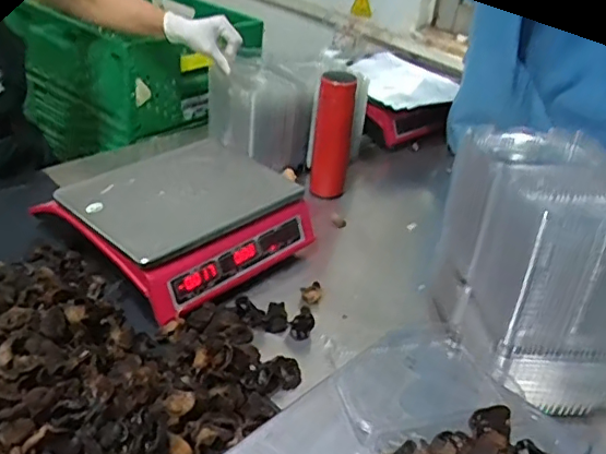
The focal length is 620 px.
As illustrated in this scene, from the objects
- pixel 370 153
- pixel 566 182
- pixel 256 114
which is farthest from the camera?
pixel 370 153

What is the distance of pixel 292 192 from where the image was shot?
0.964 meters

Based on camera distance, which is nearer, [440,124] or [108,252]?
[108,252]

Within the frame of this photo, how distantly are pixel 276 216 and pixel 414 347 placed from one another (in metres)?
0.373

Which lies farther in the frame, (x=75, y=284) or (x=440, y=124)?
(x=440, y=124)

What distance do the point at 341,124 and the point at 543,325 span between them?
606 millimetres

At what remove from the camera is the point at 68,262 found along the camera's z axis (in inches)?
35.25

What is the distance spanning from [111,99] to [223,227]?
57.5 centimetres

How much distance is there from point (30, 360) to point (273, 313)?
322 mm

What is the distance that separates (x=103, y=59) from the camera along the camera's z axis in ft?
4.273

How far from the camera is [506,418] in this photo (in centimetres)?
53.0

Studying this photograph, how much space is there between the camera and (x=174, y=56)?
140.6 cm

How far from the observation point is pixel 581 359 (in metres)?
0.692

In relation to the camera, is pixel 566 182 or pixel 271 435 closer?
pixel 271 435

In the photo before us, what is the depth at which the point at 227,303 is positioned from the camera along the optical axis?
0.838m

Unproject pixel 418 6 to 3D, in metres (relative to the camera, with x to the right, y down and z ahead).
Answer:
(0.352, -0.673, 1.878)

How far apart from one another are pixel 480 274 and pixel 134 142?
0.822 metres

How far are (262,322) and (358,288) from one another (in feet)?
0.597

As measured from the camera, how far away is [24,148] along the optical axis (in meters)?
1.161

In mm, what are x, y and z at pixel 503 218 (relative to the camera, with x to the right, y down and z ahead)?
(236, -10, 726)

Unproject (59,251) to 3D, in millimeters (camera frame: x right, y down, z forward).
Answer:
(-365, 37, 926)

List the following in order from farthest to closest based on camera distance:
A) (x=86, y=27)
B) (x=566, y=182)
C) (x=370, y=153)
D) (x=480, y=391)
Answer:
(x=370, y=153), (x=86, y=27), (x=566, y=182), (x=480, y=391)

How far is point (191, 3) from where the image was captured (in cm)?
177.3
